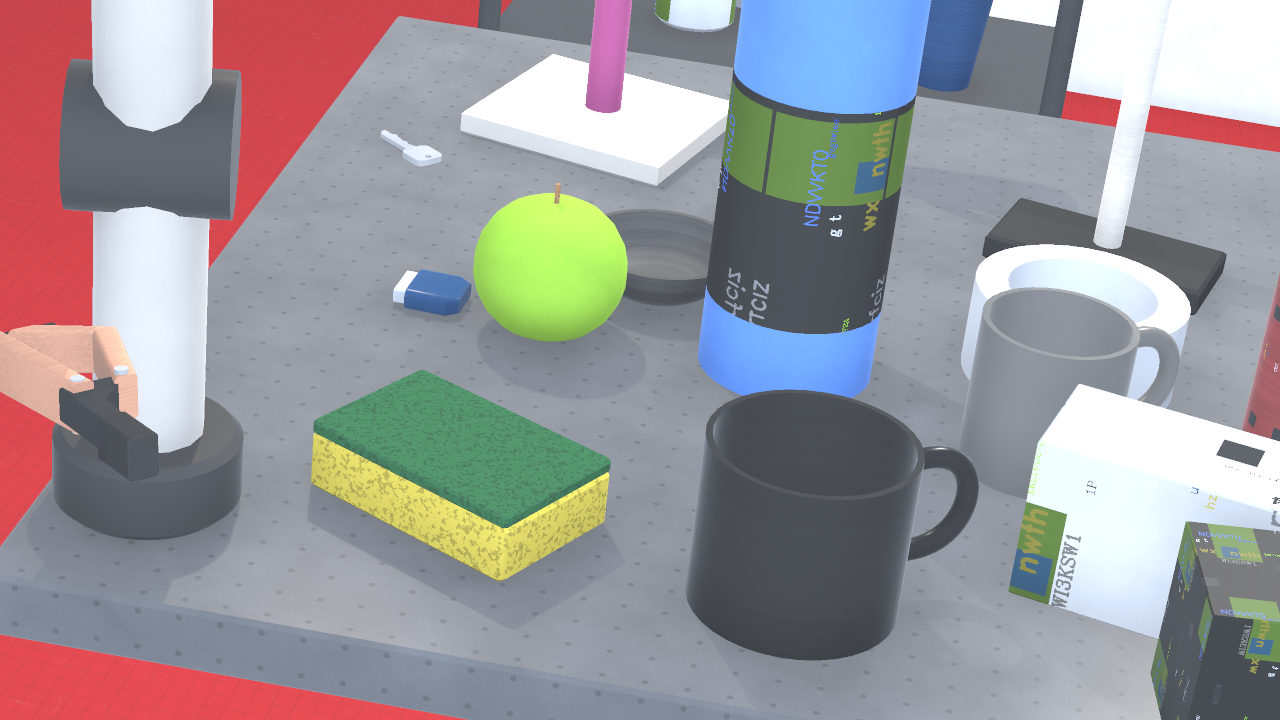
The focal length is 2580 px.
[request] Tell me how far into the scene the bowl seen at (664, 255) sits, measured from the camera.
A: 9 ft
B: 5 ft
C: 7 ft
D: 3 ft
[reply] B
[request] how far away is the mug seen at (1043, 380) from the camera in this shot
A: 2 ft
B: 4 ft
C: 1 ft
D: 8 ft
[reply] B
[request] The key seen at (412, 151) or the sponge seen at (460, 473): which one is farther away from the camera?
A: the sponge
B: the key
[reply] B
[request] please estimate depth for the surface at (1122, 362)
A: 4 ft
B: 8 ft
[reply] A
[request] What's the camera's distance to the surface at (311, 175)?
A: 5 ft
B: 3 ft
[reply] A
